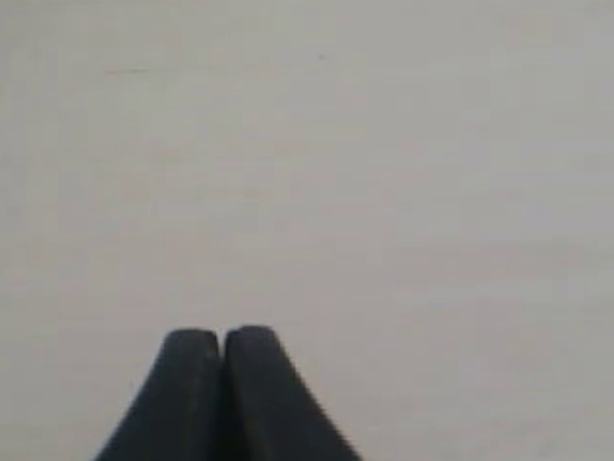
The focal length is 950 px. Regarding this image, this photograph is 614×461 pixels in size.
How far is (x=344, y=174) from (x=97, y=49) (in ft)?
0.675

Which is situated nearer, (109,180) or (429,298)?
(429,298)

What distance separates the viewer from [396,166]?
18.60 inches

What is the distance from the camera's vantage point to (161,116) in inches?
20.24

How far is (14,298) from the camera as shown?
40.1 cm

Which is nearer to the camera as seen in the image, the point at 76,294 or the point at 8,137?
the point at 76,294

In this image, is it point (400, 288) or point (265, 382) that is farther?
point (400, 288)

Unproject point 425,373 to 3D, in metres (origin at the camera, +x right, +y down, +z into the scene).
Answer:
(0.043, 0.052, 0.368)

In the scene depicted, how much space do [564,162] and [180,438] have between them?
40.9 centimetres

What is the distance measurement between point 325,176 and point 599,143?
136 mm

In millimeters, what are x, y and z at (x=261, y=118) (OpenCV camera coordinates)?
(-24, -60, 510)

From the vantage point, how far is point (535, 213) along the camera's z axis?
44.3 cm

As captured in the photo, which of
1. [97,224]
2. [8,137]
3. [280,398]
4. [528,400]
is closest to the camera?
[280,398]

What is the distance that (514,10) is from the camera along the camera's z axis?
1.985ft

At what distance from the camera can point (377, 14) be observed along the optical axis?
1.987ft

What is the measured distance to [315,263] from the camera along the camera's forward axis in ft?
1.368

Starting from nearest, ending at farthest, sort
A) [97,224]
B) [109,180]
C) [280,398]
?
[280,398], [97,224], [109,180]

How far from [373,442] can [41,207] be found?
202 millimetres

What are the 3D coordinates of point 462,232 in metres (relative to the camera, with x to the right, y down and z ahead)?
(0.068, 0.000, 0.432)

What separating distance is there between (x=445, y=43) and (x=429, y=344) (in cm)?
25.0

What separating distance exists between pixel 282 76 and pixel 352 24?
0.256 feet

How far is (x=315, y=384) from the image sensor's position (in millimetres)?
363

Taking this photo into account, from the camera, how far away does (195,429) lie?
0.303 ft
